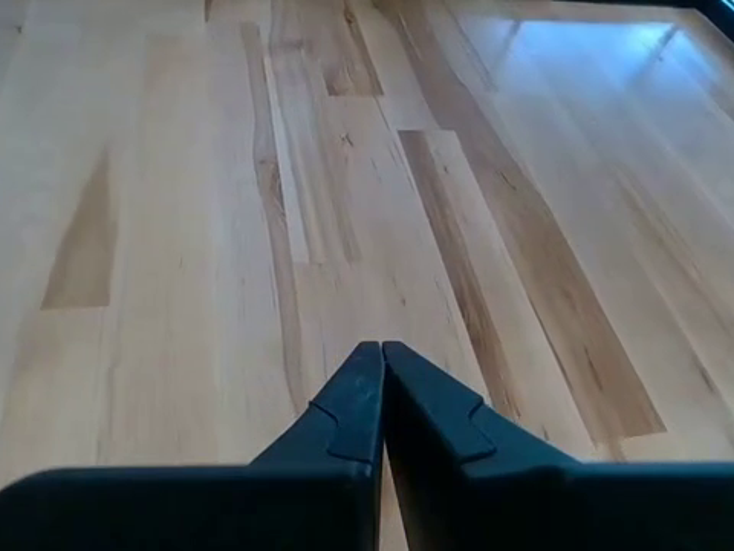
How far into the scene is the surface at (520, 80), counting from the camera? (Unit: mm) Write numbers in words.
=> Four hundred twenty-nine millimetres.
How far into the scene is the surface at (688, 280), counting from the camera? (Unit: mm) Write numbers in words.
=> Three hundred twenty-two millimetres.
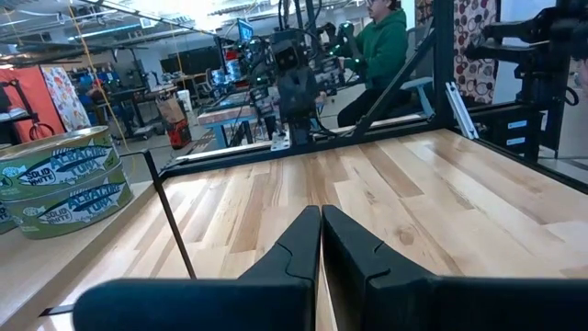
How far into the scene is the surface at (308, 47), counting from the camera? (Unit: mm) Write numbers in words.
=> Five hundred seventy-six millimetres.
How far into the scene is the surface at (220, 98), counting from the camera? (Unit: mm) Write numbers in words.
=> Two thousand one hundred forty-six millimetres.
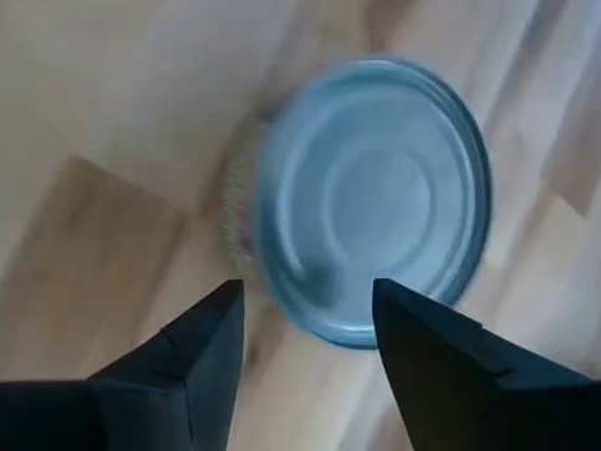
How far into the scene is the surface at (582, 77), counting from the camera? (Unit: mm) Write numbers in words.
=> Two hundred eleven millimetres.
How far into the scene is the surface at (231, 321), counting from the camera? (Unit: mm) Write numbers in words.
=> Eighty-four millimetres.
